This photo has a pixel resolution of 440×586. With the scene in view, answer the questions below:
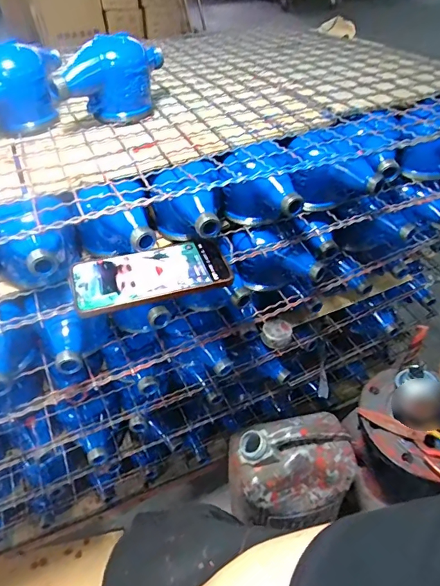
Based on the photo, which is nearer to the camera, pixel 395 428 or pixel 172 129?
pixel 172 129

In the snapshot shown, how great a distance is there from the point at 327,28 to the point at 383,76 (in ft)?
1.240

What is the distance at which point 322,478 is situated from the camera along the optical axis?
64.4cm

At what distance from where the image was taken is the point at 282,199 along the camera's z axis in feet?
1.454

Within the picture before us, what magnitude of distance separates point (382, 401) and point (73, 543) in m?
0.638

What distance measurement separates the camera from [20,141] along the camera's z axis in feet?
1.599

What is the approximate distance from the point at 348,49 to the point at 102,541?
3.314 feet

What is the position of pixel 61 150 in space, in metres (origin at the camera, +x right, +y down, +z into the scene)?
(-0.182, -0.164, 0.467)

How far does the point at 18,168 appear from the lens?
434 mm

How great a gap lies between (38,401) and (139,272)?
17.6 cm

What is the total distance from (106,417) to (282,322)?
11.17 inches

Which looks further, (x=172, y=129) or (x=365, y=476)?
(x=365, y=476)

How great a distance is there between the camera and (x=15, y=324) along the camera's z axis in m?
0.390

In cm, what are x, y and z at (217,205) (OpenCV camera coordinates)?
(-0.3, -10.7, 50.2)

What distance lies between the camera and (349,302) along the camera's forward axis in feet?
2.191

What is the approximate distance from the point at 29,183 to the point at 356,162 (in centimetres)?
35.3

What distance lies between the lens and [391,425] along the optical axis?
0.680 metres

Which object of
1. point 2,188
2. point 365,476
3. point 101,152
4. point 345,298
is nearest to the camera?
point 2,188

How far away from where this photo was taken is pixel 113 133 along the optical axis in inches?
19.31

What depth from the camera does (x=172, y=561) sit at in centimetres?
33.8

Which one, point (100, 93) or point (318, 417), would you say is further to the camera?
point (318, 417)

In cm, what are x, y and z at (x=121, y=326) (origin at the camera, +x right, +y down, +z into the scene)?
(-12.3, 4.2, 50.9)

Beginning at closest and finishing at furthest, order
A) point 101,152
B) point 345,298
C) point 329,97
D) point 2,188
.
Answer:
point 2,188
point 101,152
point 329,97
point 345,298
